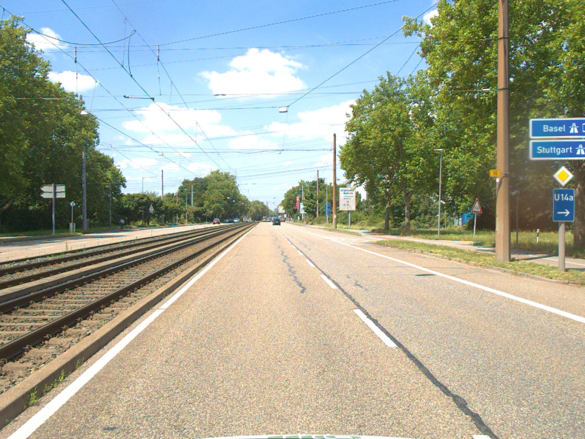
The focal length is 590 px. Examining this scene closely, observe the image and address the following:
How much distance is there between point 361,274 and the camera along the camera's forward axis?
1673cm

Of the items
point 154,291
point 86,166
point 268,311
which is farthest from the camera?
point 86,166

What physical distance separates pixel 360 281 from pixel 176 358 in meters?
8.97

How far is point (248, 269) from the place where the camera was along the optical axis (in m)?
17.7

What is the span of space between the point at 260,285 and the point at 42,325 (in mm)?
5525

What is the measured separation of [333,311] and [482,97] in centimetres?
1649

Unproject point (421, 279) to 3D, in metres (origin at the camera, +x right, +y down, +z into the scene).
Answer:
(3.33, 1.49, 15.38)

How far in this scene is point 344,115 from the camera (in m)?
55.9

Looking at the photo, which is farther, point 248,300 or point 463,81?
point 463,81

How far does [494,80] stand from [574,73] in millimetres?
5042

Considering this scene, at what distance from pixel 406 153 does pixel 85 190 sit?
4463cm

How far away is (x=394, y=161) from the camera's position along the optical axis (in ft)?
175

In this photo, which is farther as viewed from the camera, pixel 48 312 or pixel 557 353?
pixel 48 312

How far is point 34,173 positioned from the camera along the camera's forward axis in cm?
7180

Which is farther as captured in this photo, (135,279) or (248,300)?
(135,279)

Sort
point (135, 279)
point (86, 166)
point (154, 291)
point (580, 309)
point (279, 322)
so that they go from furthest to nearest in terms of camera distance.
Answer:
point (86, 166) → point (135, 279) → point (154, 291) → point (580, 309) → point (279, 322)

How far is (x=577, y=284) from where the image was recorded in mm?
14674

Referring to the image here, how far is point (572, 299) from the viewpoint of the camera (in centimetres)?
1176

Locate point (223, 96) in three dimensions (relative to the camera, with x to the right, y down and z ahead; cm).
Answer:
(-248, -421, 2120)

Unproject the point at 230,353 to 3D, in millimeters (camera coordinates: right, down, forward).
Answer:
(-701, 1448, 6720)

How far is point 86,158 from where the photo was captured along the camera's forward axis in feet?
259

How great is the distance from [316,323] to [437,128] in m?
44.4

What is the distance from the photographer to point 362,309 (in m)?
10.1
